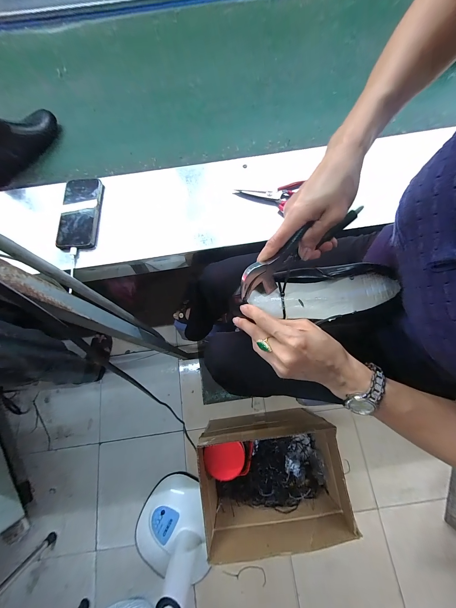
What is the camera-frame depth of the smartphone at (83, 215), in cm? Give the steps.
Edges: (87, 178), (76, 250)
Real size across the view ≈ 15.8 cm
Apparent size = √((87 - 76)² + (250 - 178)²) = 73 px
Focal length ≈ 220 px
Distance from the camera = focal length · real size / apparent size = 220 · 15.8 / 73 = 47.6 cm
